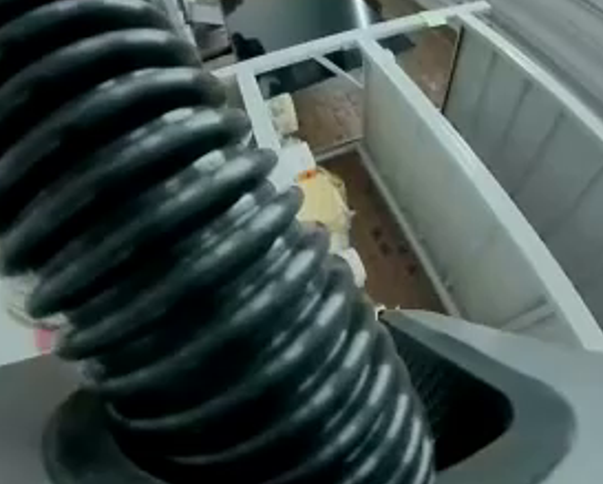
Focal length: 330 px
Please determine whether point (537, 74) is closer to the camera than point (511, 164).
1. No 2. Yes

2.

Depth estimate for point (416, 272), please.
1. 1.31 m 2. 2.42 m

1.

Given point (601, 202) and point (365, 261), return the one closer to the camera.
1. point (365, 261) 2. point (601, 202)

2.

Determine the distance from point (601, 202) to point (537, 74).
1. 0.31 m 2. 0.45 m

2.

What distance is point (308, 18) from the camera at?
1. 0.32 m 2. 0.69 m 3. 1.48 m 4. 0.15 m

3.

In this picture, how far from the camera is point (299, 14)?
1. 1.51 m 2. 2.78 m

1.

